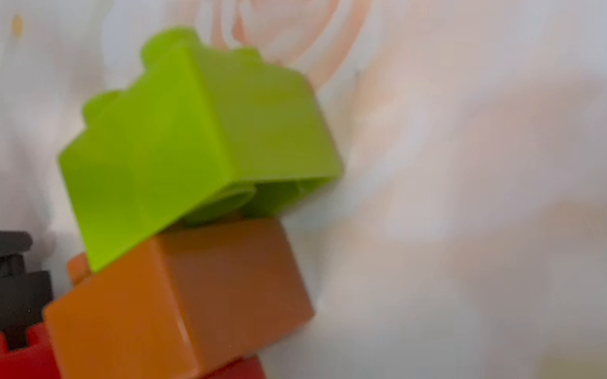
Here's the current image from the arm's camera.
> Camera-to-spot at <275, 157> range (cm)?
8.0 cm.
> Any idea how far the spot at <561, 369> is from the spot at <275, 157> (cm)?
5.0 cm.
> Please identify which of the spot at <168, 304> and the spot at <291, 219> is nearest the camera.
The spot at <168, 304>.
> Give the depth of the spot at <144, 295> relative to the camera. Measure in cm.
8.0 cm.
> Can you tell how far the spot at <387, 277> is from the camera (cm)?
9.1 cm.
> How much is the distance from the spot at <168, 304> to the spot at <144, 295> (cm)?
0.5 cm.
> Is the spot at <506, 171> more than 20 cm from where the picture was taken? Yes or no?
No.
